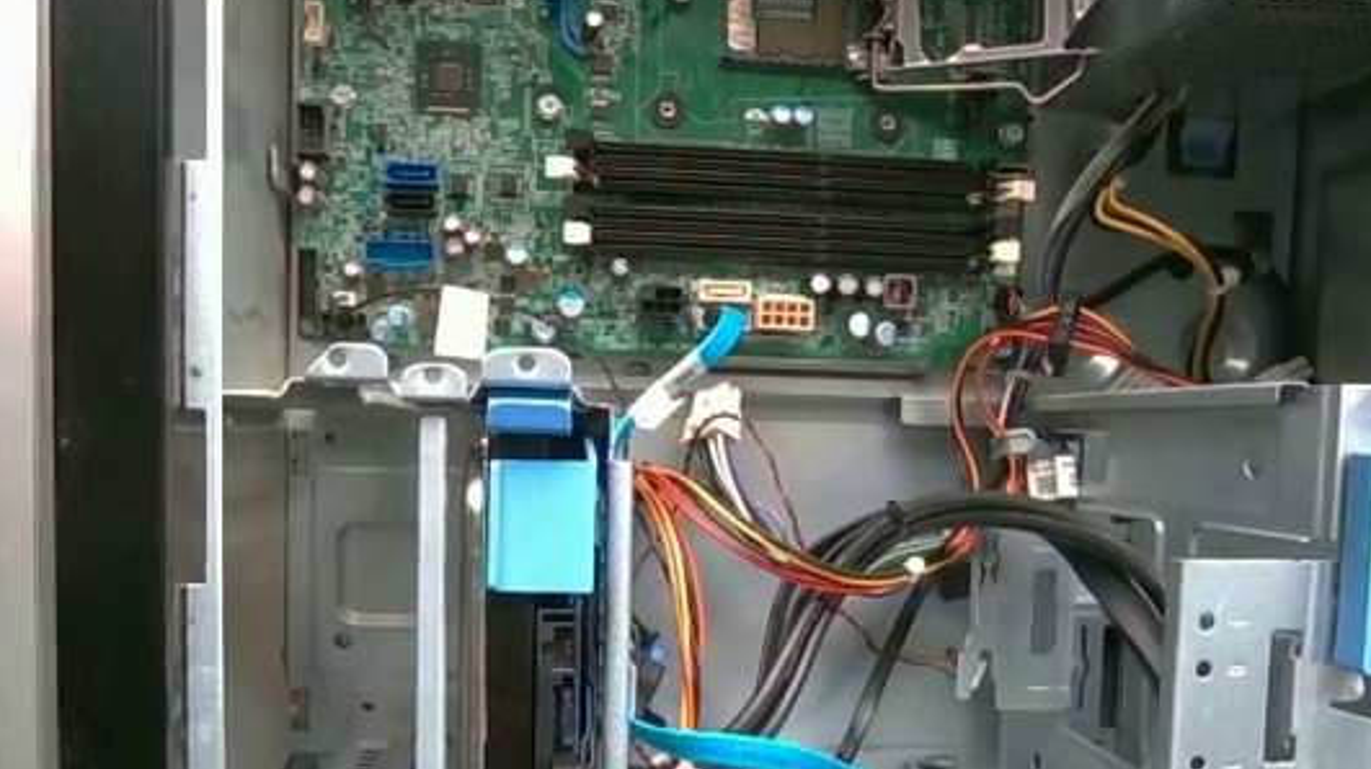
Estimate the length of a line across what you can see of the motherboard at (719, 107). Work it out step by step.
Real span: about 25.1 cm
Opposite edges: (298, 94), (1028, 118)
Span in the image = sqrt((1028 - 298)^2 + (118 - 94)^2) = 730 px
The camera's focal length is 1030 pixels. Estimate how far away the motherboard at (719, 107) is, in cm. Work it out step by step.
Depth = focal length * real span / span in the image = 1030 * 25.1 / 730 = 35.4 cm
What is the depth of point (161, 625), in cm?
18.4
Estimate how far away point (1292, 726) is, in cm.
22.0
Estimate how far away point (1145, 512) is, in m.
0.29
